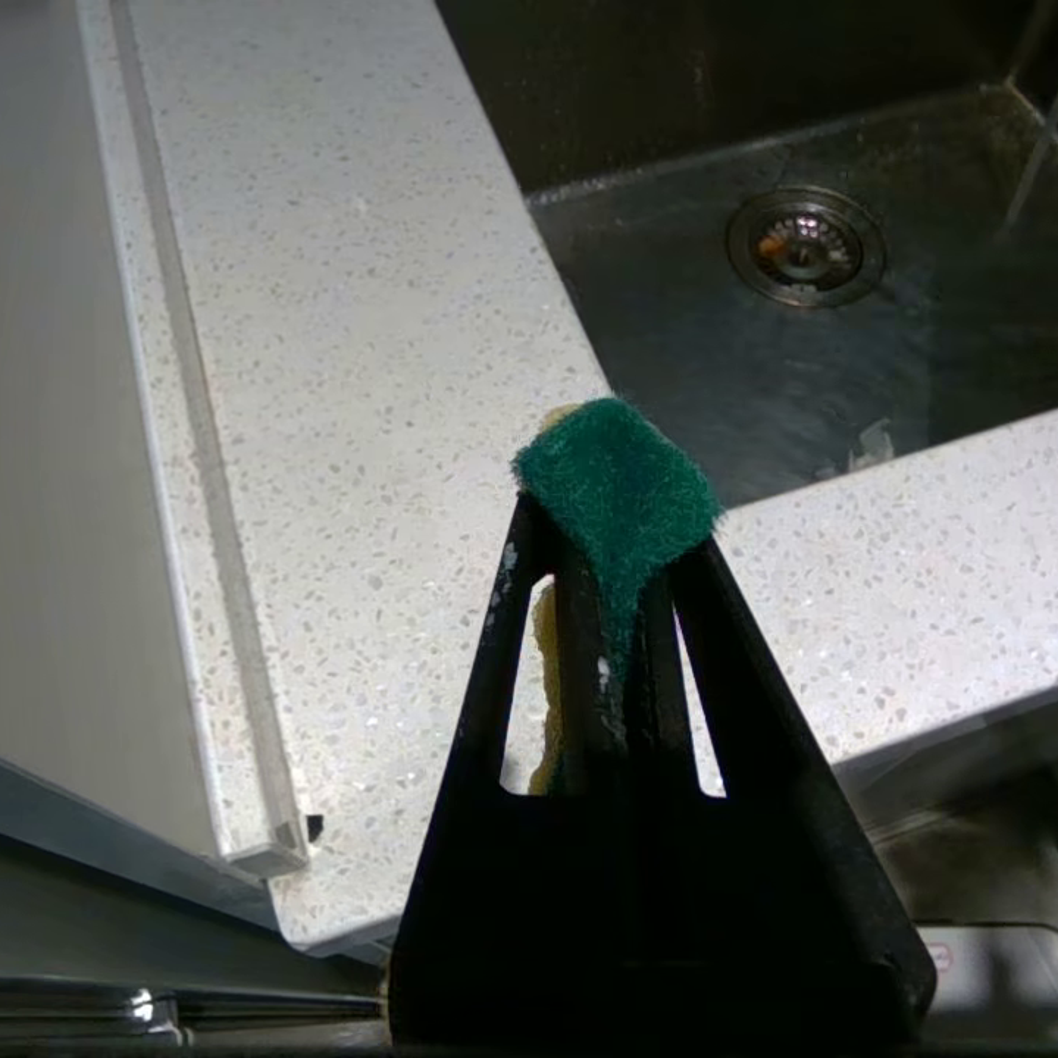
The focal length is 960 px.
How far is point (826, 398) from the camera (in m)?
0.651
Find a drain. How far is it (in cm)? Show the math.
Pixel: (803, 232)
Edges: (728, 247), (883, 247)
Span in the image = 883 − 728 = 155 px
Real span ≈ 11.8 cm
Depth = focal length × real span / span in the image = 960 × 11.8 / 155 = 73.1 cm
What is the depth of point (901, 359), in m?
0.666
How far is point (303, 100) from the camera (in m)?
0.474
